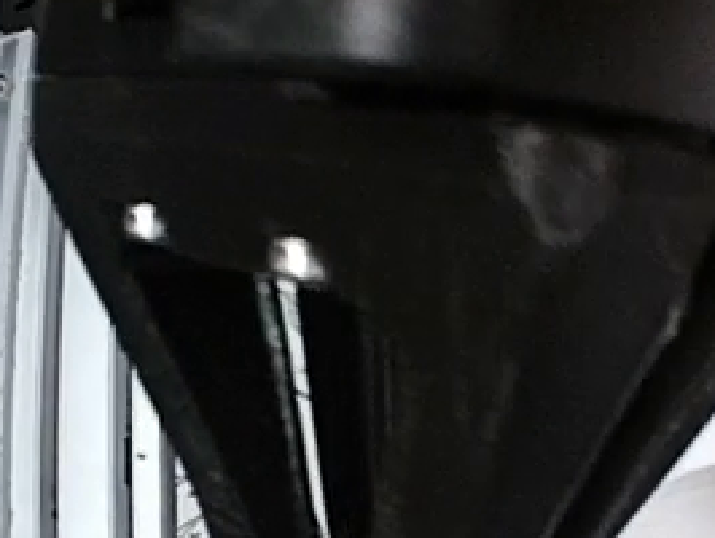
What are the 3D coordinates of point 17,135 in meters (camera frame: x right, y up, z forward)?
(-0.132, 0.054, 0.341)

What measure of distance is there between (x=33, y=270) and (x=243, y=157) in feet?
0.890

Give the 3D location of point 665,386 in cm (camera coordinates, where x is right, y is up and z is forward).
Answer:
(2.8, -1.0, 7.9)

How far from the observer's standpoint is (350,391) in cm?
10.3

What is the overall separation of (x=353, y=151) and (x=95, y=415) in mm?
252

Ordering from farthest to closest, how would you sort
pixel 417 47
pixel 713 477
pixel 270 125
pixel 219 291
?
pixel 713 477 → pixel 219 291 → pixel 270 125 → pixel 417 47

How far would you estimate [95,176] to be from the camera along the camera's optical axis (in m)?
0.084

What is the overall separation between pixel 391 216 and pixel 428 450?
0.018 meters

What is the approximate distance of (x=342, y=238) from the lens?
6.3 centimetres

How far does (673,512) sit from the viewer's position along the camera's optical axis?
0.230 metres

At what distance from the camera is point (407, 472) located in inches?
2.72

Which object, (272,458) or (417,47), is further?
(272,458)

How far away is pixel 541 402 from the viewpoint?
0.198 ft

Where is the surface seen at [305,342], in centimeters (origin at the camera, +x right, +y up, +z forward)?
(-0.6, -0.8, 9.9)

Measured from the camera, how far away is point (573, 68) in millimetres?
45

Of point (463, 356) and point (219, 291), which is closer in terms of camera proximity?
point (463, 356)

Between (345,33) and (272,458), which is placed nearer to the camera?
(345,33)

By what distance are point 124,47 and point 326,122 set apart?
2.6 cm

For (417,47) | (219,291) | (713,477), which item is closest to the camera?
(417,47)

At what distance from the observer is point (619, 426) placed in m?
0.082

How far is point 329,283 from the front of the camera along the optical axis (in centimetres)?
6.5

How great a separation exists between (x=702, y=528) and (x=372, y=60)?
222 millimetres
